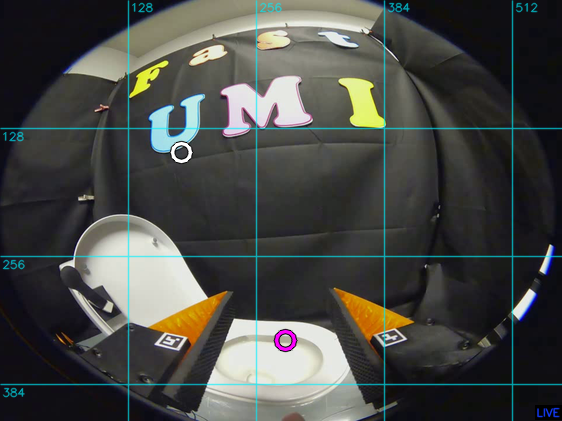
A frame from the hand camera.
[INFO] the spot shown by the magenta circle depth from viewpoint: 368mm
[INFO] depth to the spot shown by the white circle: 727mm
